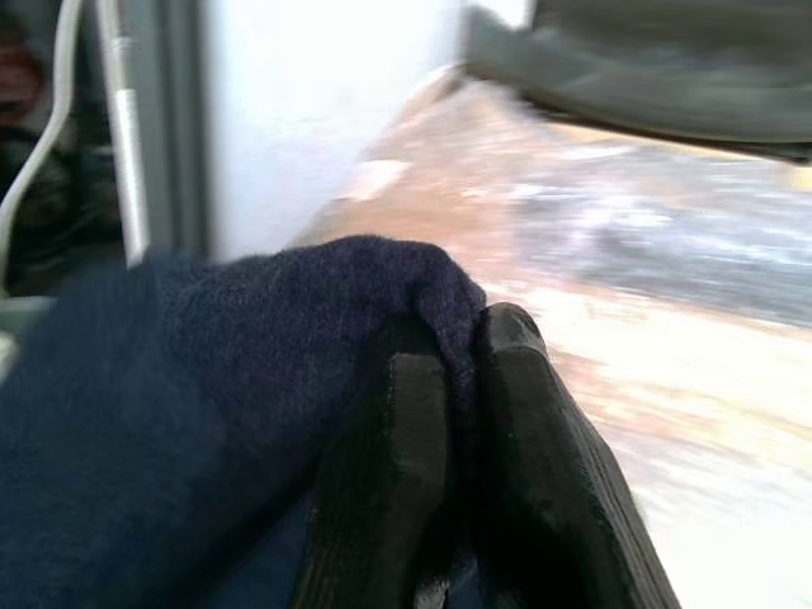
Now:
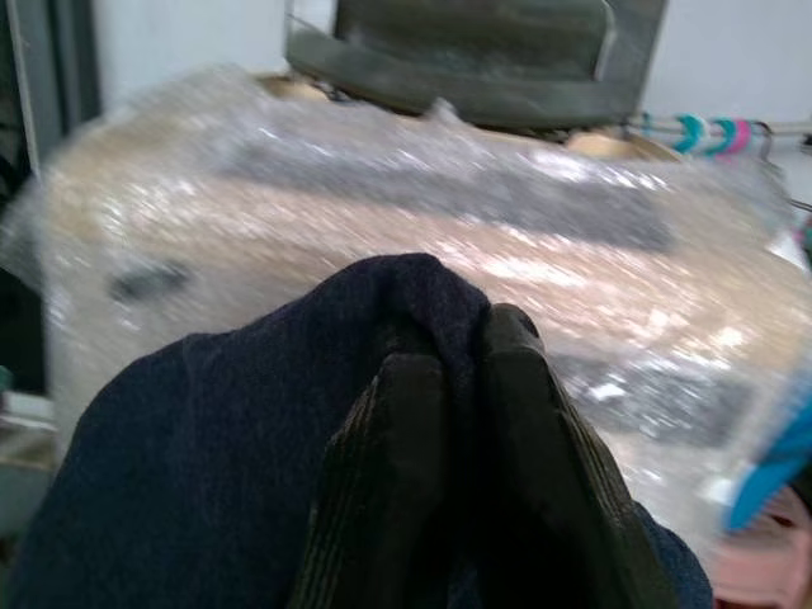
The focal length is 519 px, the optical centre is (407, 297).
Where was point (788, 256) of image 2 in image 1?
out of view
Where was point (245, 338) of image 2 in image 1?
on the gripper
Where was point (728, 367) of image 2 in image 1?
out of view
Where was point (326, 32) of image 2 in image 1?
[513, 25]
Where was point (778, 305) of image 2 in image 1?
out of view
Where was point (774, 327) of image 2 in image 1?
out of view
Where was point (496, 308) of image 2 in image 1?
on the gripper
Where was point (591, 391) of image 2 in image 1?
out of view
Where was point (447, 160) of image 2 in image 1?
out of view
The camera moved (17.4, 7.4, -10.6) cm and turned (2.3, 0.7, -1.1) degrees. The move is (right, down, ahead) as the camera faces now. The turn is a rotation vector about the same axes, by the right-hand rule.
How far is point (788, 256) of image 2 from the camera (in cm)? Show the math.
Match in image 1: out of view, so can't triangulate
Depth ≈ 27.5 cm
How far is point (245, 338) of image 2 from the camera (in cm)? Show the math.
Match in image 1: it moves with the camera, so can't triangulate
Depth ≈ 10.5 cm
